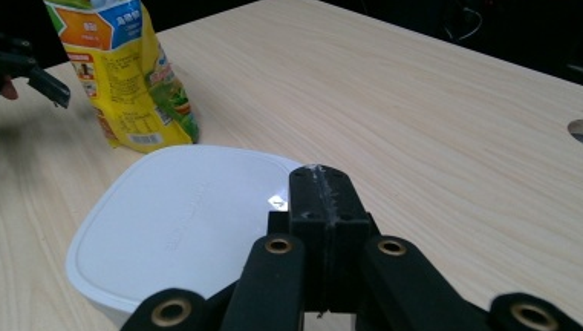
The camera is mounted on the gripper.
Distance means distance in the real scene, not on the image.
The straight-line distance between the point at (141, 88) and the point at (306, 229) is 24.7 cm.
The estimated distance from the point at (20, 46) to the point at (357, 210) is 39.8 cm.
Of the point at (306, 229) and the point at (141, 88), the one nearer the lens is the point at (306, 229).
